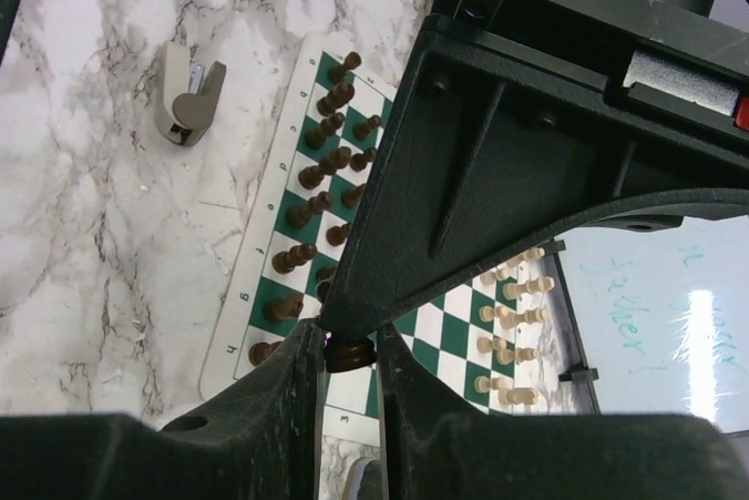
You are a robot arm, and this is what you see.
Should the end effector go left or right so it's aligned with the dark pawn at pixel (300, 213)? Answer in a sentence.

The dark pawn at pixel (300, 213) lies to the gripper's left.

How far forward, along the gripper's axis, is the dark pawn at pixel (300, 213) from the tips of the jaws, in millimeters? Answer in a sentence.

The approach depth from the fingertips to the dark pawn at pixel (300, 213) is about 182 millimeters.

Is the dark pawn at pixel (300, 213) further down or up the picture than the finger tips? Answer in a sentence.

In the picture, the dark pawn at pixel (300, 213) appears further up.

